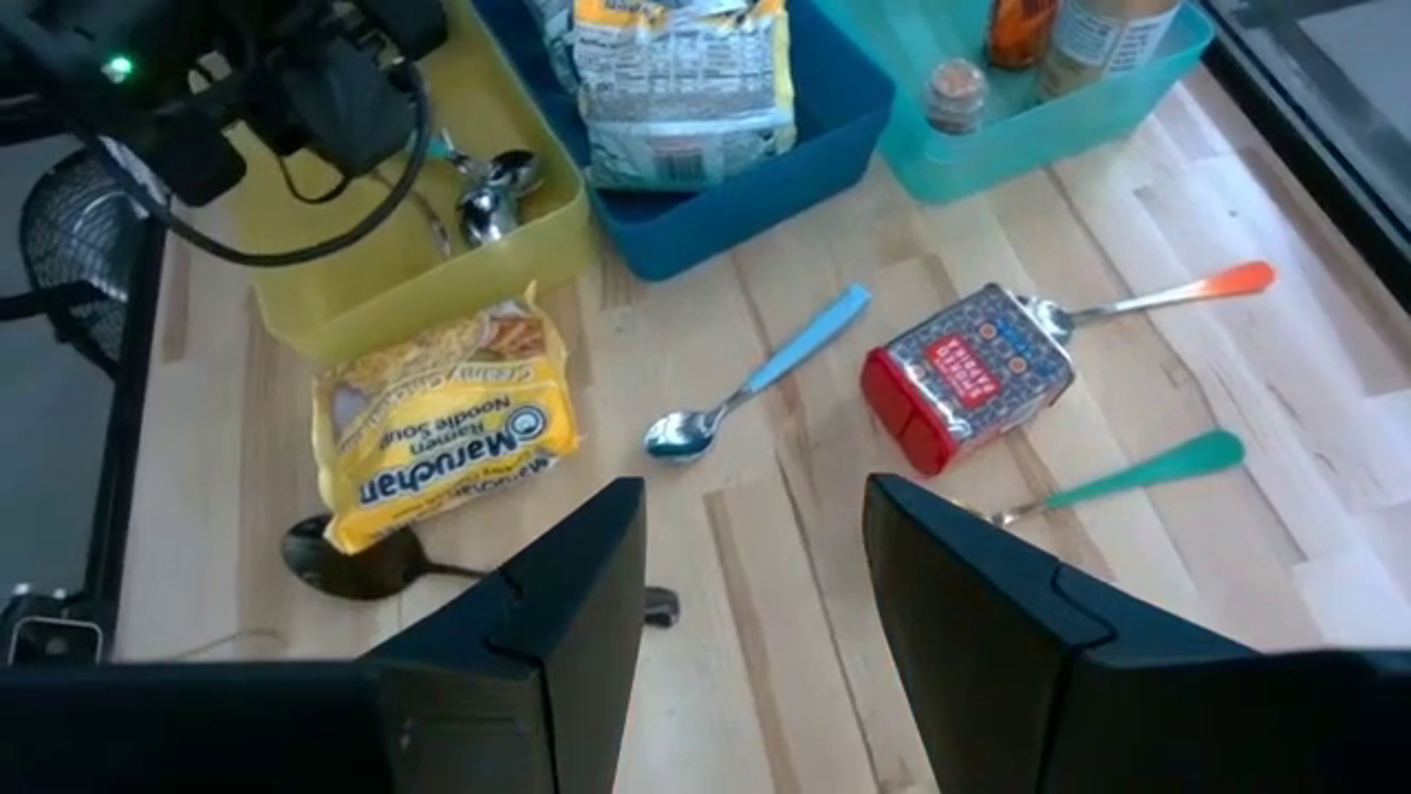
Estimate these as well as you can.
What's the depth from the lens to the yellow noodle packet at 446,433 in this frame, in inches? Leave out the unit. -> 14.1
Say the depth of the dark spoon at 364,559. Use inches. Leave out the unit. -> 14.1
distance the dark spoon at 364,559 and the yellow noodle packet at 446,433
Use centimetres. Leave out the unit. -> 7.5
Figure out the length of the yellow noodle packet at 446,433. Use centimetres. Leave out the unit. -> 13.1
